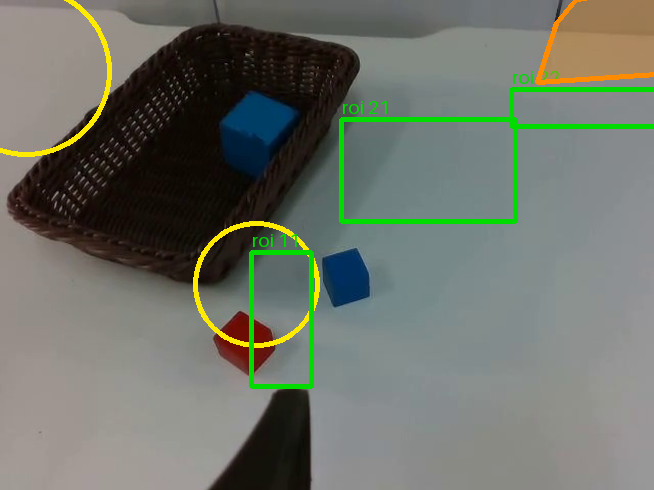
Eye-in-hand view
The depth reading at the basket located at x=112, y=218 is 532 millimeters.
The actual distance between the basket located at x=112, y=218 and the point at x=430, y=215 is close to 271 millimeters.
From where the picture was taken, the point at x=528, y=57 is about 672 millimeters away.
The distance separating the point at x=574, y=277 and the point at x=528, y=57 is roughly 302 millimeters.
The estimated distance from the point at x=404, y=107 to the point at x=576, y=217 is 208 millimeters.
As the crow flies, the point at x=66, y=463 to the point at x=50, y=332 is 111 millimeters.
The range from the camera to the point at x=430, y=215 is 534 millimeters.
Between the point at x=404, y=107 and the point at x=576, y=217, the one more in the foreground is the point at x=576, y=217.
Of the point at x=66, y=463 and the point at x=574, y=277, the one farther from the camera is the point at x=574, y=277.
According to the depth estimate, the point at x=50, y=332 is 479 millimeters from the camera.
